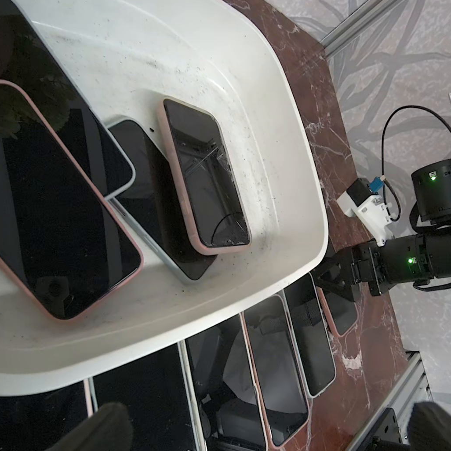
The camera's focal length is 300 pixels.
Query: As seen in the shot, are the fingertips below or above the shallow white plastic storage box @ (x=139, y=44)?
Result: Below.
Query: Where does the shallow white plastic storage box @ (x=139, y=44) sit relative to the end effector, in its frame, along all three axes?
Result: 5.2 in to the left / 5.0 in up / 11.6 in forward.
